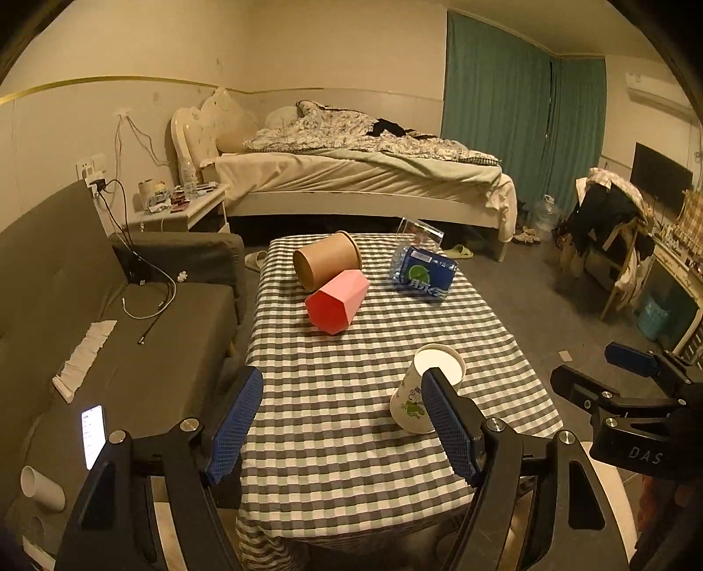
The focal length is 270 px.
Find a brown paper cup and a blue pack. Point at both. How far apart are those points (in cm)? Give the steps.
Brown paper cup: at (333, 254), depth ≈ 42.0 cm
Blue pack: at (418, 268), depth ≈ 43.6 cm
Offset in the image plane ≈ 14.2 cm
Depth offset = 43.6 - 42.0 = 1.6 cm
Straight-line distance = √(offset in the image plane² + depth offset²) = √(14.2² + 1.6²) = 14.3 cm
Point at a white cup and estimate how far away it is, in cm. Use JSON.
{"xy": [408, 411], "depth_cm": 25.3}
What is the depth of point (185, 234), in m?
0.801
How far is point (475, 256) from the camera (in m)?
1.718
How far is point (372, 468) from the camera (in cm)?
22.8
